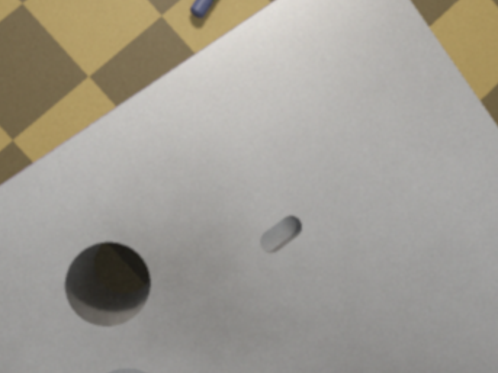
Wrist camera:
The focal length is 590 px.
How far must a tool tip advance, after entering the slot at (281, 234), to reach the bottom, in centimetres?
1 centimeter
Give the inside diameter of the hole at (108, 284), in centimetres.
3 centimeters
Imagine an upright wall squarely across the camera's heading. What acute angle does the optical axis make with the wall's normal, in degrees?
82 degrees
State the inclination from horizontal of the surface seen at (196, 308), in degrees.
0 degrees
